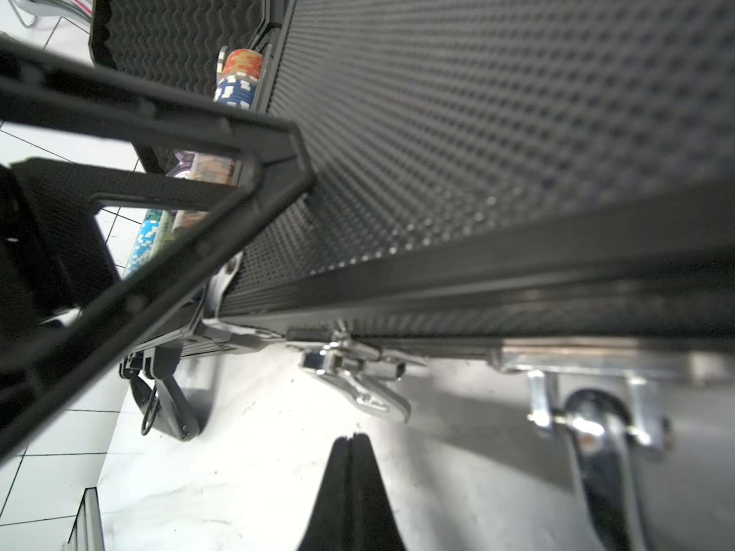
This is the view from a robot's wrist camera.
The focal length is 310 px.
### Distance, the surface at (351,77) to the surface at (68,467)?
Options: 26.3 in | 38.6 in
26.3 in

### How long would a straight line from the surface at (421,435) to the surface at (220,82) be?
Options: 19.4 in | 4.4 in | 9.3 in | 40.9 in
9.3 in

### Work out how far the surface at (462,490) is from the camera's viewpoint.
Options: 3.6 in | 2.4 in
3.6 in

### I'd like to know the distance between the surface at (561,475) and the surface at (462,490).
Options: 1.6 in | 1.1 in
1.1 in

### Can you tell how far the surface at (351,77) is from the camera?
Options: 5.2 in | 8.0 in | 3.3 in | 12.5 in
3.3 in

